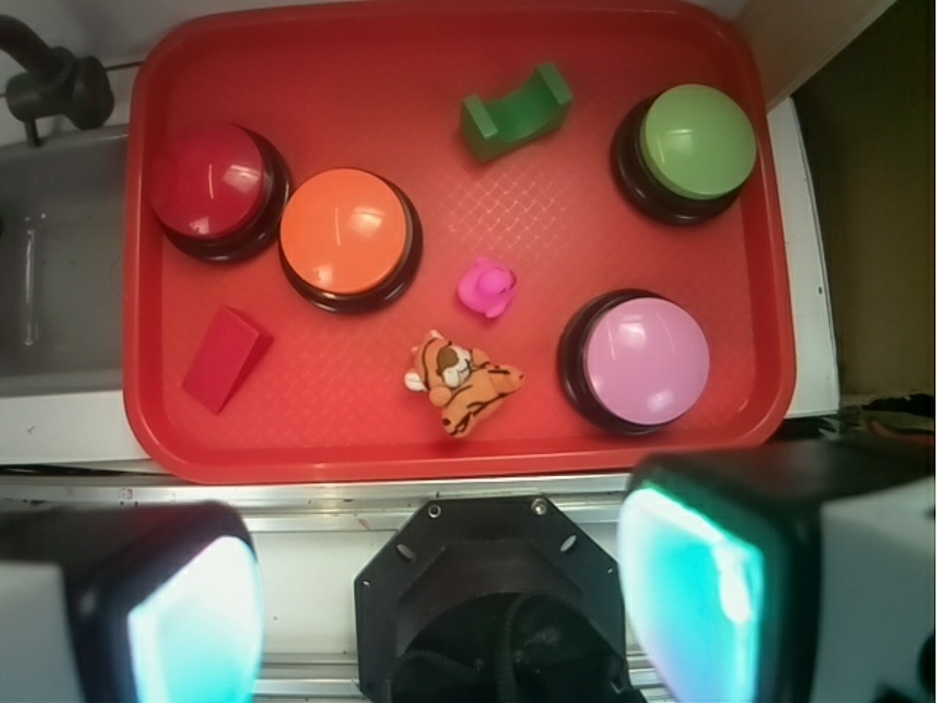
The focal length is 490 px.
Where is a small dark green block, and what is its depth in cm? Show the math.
Position in the image: (516, 113)
Endpoints: (463, 136), (568, 89)
Size in pixels = √((568 − 463)² + (136 − 89)²) = 115 px
True size ≈ 6.9 cm
Depth = focal length × true size / size in pixels = 490 × 6.9 / 115 = 29.4 cm
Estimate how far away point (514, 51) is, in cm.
31.5
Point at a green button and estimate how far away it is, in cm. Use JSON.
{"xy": [693, 144], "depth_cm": 27.6}
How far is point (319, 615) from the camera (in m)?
0.28
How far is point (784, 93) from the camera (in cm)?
29.2
